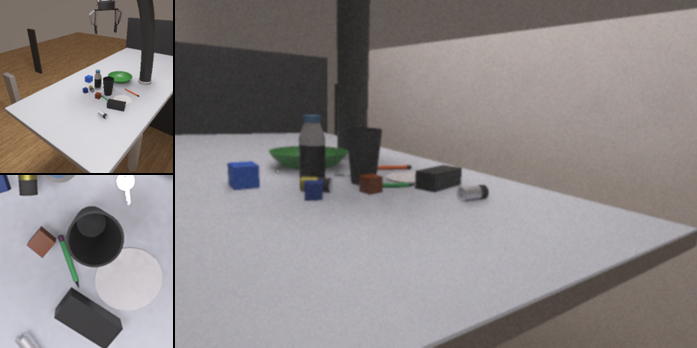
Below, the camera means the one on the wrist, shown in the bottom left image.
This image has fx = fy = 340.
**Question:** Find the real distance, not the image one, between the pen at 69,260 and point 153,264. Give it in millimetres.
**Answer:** About 128mm apart.

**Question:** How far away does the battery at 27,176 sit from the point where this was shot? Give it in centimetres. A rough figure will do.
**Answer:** Around 46cm.

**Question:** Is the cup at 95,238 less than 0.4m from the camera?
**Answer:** No

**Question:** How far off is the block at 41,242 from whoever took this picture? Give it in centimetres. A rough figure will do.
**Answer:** The depth is 48cm.

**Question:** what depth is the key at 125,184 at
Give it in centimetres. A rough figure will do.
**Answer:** 49cm.

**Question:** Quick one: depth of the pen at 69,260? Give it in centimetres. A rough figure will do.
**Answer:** I'd estimate 51cm.

